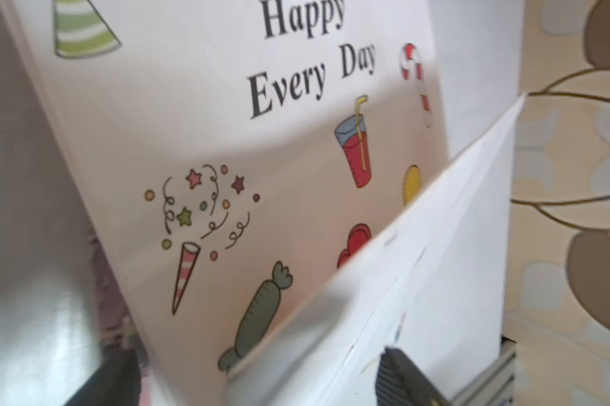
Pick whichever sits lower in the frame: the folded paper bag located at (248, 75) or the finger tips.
The finger tips.

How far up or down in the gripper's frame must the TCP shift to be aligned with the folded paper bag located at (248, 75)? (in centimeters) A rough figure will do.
Up: 6 cm.

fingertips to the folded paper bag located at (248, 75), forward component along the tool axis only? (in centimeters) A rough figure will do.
8 cm.

